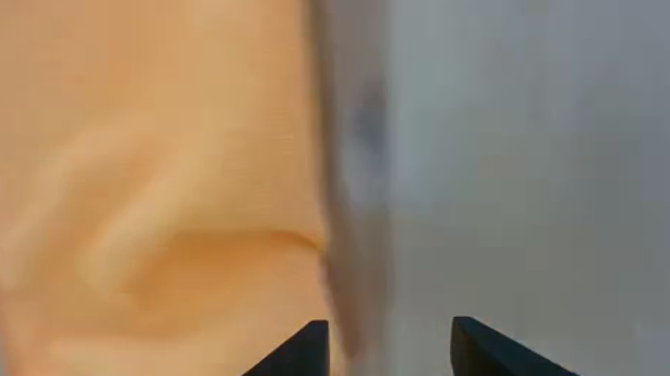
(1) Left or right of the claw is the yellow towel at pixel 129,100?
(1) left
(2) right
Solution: 1
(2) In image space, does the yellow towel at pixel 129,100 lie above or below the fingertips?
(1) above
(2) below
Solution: 1
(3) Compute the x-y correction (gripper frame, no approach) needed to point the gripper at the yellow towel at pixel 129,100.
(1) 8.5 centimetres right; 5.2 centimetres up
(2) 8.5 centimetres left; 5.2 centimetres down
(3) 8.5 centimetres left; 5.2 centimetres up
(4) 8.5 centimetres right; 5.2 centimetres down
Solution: 3
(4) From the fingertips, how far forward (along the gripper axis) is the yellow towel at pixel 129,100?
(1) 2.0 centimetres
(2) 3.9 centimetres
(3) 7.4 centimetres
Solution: 3
